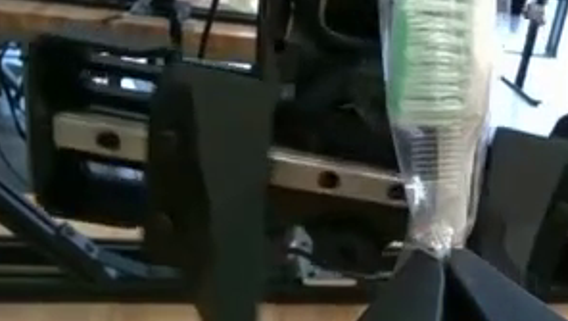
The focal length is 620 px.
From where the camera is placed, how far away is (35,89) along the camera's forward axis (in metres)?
0.175

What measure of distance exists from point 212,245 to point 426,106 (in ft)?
0.189

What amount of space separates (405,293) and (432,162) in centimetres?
3.6

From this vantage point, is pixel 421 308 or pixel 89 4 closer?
pixel 421 308

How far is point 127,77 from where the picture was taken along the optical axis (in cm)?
17.7

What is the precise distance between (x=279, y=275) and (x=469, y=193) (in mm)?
456

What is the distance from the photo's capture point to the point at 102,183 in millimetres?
185

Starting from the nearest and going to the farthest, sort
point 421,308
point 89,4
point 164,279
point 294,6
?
1. point 421,308
2. point 294,6
3. point 164,279
4. point 89,4

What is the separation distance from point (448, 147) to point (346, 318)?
455 millimetres

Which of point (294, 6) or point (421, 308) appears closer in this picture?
point (421, 308)

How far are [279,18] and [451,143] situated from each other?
8.1cm

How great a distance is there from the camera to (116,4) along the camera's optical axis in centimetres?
153.6

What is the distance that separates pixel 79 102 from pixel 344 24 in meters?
0.074

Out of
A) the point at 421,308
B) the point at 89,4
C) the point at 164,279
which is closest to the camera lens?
the point at 421,308

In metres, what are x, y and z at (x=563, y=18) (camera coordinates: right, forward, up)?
(2.056, 4.358, 1.055)

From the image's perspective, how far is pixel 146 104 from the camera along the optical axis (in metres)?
0.177

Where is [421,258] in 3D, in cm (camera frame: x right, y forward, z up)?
(2.2, 9.9, -1.6)

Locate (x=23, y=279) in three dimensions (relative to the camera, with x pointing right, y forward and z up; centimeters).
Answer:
(-20.4, 54.0, -9.6)

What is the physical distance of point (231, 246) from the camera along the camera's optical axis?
5.62 inches

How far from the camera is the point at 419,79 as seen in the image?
11.7cm

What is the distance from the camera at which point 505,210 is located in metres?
0.142

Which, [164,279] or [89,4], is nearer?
[164,279]

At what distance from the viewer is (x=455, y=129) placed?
0.114 m
